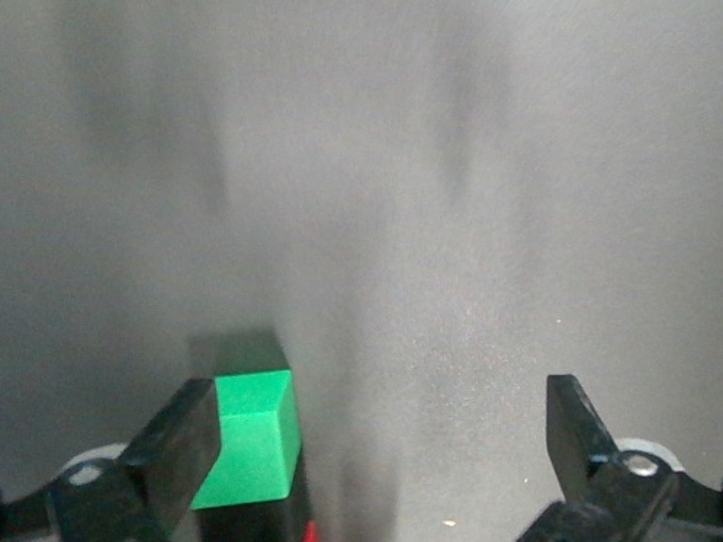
Query: Which vertical way does the arm shift, in its camera's picture, to aim straight at the green cube seen at <256, 467>?
Result: down
Query: Which direction, left or right, aligns the end effector with the green cube seen at <256, 467>?
Result: left
Query: distance from camera to the green cube seen at <256, 467>?
Result: 20.8 centimeters
